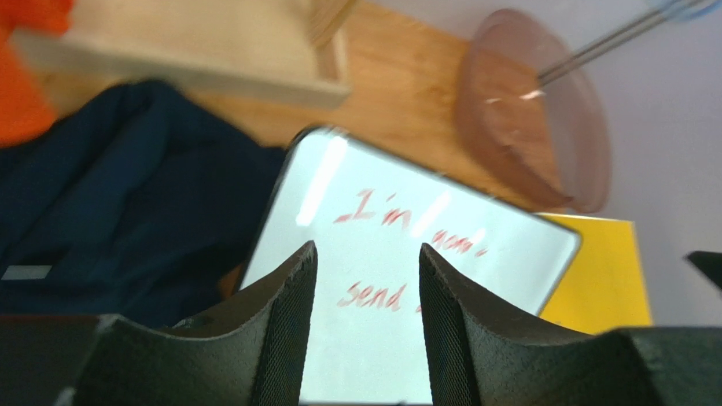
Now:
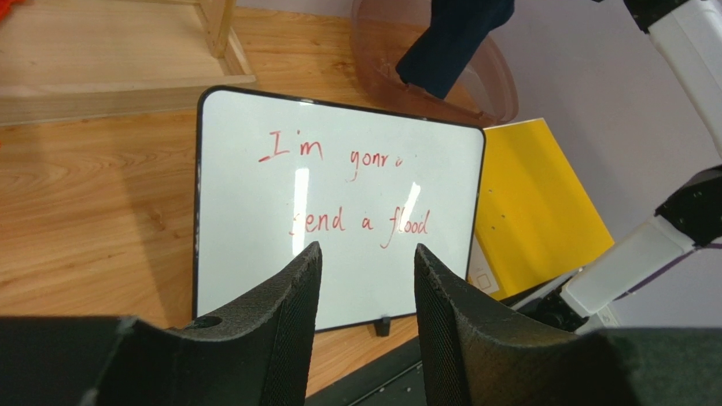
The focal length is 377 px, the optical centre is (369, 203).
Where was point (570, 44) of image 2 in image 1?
[694, 154]
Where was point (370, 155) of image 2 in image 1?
[456, 238]
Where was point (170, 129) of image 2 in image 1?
[242, 120]
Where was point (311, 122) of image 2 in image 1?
[408, 191]
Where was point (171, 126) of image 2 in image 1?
[245, 118]
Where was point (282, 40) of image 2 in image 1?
[386, 46]
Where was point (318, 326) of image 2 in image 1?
[331, 399]
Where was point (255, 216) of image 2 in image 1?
hidden
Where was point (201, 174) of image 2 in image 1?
[266, 221]
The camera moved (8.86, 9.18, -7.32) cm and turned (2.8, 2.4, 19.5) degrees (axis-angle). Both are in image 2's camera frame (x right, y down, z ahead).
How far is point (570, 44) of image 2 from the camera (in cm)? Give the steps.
In image 1: (694, 154)
Lens distortion: small
Without the rotation = (694, 154) rotated by (-2.8, -2.4, -19.5) degrees = (634, 75)
Disparity in x = 634 - 570 = 64 px
Pixels from centre = 634 - 369 = 265 px
Depth = (focal length * move right - pixels from centre * move ahead) / disparity = (377 * 8.86 - 265 * (-7.32)) / 64 = (3340.22 - (-1939.8)) / 64 = 5280.02 / 64 = 82.5 cm
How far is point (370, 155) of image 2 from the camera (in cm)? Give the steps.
In image 1: (456, 238)
Lens distortion: small
Without the rotation = (456, 238) rotated by (-2.8, -2.4, -19.5) degrees = (450, 228)
Disparity in x = 450 - 370 = 80 px
Pixels from centre = 450 - 369 = 81 px
Depth = (focal length * move right - pixels from centre * move ahead) / disparity = (377 * 8.86 - 81 * (-7.32)) / 80 = (3340.22 - (-592.92)) / 80 = 3933.14 / 80 = 49.2 cm
